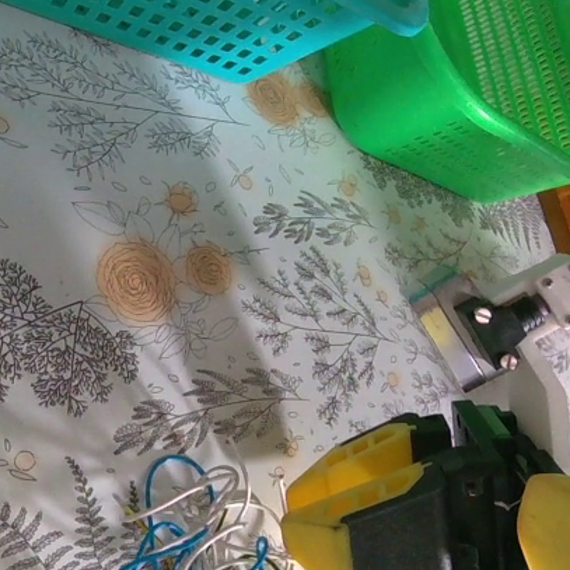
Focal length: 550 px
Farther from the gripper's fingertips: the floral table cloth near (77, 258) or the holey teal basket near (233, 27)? The holey teal basket.
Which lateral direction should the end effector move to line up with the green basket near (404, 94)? Right.
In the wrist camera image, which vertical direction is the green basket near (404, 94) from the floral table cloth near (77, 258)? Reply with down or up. Up.
